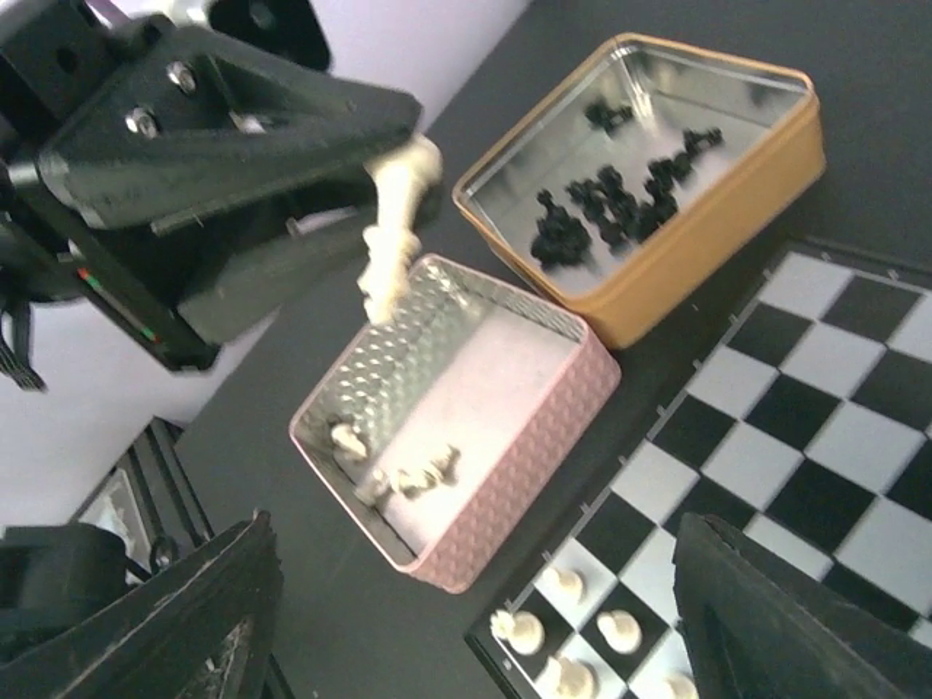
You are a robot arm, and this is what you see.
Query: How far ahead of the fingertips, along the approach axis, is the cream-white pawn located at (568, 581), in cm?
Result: Estimated 12.8 centimeters.
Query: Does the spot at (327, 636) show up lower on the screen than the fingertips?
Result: Yes.
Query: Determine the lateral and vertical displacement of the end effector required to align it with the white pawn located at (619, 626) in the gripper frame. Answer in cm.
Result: It's 6.6 centimeters right and 14.7 centimeters down in the gripper's frame.
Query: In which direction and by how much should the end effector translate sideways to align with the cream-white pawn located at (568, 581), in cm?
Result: From here, 4.7 centimeters right.
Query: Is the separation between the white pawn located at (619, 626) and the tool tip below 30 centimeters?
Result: Yes.
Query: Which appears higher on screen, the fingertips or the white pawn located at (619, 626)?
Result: In the photo, the fingertips appear higher than the white pawn located at (619, 626).
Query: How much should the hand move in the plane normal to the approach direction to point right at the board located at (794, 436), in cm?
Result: Aligning the claw with the board located at (794, 436) in gripper coordinates takes 14.7 centimeters right and 7.6 centimeters down.
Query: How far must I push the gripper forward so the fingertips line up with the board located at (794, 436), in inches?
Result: About 5.7 inches along the axis.
